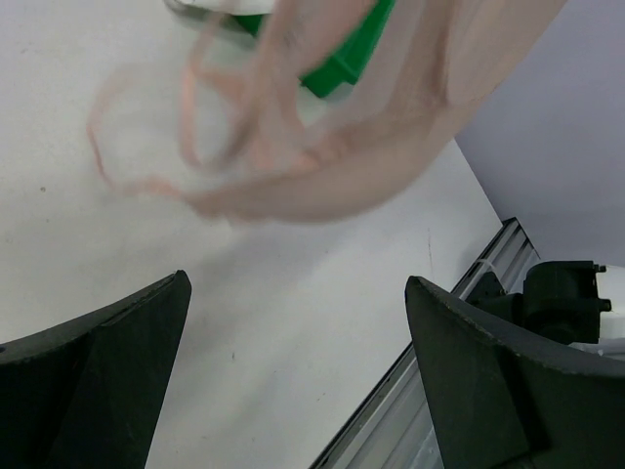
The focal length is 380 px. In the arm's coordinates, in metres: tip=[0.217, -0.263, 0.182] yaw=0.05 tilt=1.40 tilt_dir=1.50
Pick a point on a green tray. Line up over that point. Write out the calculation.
Green tray: at (328, 77)
Where the gripper would land: (163, 348)
Offset right in the image ≈ 0.113 m
Offset up in the image ≈ 0.313 m
Image right, in the arm's axes = (cos(yaw), sin(yaw)) = (cos(0.05), sin(0.05)) = (0.999, 0.050)
Image up, in the arm's axes = (-sin(yaw), cos(yaw)) = (-0.050, 0.999)
Move = offset right × image right + offset up × image up = 0.113 × (0.999, 0.050) + 0.313 × (-0.050, 0.999) = (0.097, 0.318) m
New position = tip + move = (0.217, -0.263) + (0.097, 0.318) = (0.314, 0.055) m
Length of the move = √(0.097² + 0.318²) = 0.332 m
Lined up to begin with (within 0.02 m)? 0.332 ≥ 0.02, so no
